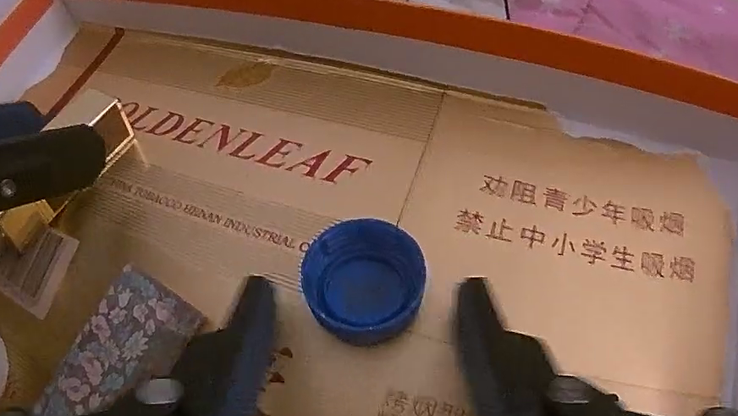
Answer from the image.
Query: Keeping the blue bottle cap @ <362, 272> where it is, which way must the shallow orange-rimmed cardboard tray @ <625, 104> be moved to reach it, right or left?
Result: left
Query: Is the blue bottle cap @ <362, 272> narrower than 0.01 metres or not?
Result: No
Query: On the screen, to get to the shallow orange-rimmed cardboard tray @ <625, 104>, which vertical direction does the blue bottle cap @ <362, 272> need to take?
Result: up
